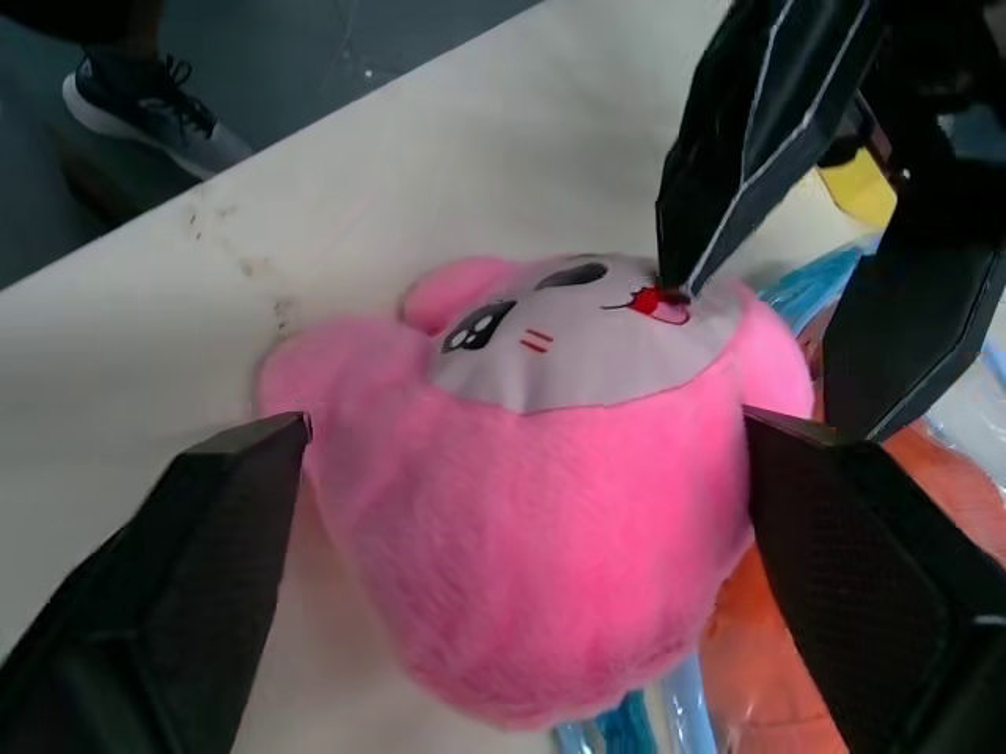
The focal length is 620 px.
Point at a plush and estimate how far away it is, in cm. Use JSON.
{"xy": [525, 462], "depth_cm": 8.2}
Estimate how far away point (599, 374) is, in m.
0.09
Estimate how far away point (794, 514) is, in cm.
8.1
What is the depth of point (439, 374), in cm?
9.8
